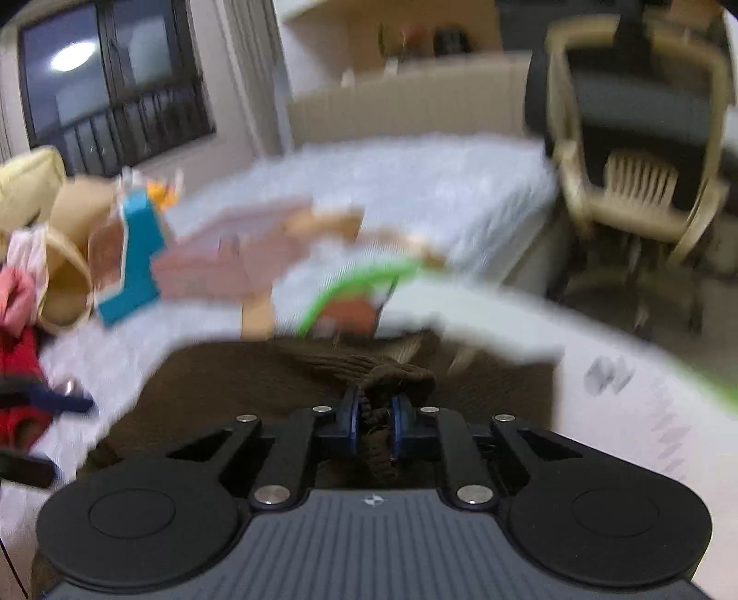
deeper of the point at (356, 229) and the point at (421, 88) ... the point at (421, 88)
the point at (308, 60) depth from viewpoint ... 160 cm
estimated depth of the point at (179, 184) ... 168 cm
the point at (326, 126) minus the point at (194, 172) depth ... -55 cm
